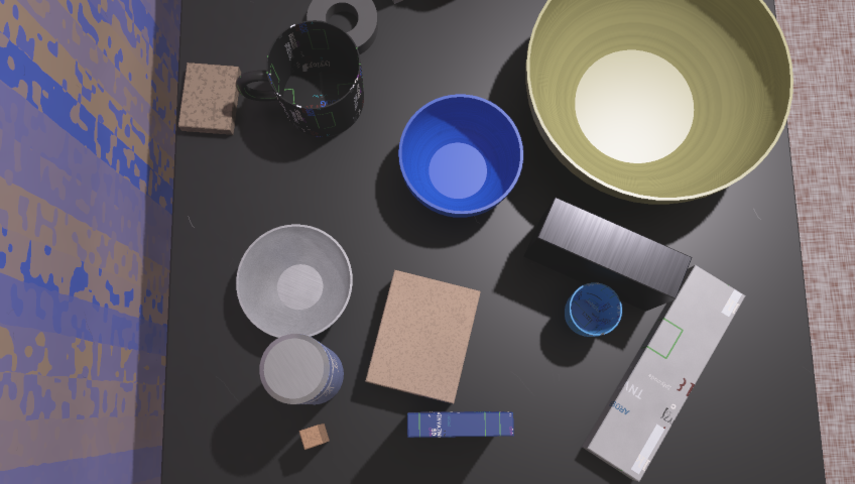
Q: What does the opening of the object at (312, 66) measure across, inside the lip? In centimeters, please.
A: 8.0
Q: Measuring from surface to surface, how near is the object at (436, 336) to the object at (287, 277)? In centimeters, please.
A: 3.2
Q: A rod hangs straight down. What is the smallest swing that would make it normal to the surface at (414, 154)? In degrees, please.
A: 55
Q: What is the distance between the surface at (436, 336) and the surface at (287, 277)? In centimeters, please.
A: 15.2
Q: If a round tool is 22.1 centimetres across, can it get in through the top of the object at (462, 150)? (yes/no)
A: no
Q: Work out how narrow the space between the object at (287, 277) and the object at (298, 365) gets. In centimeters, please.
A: 0.4
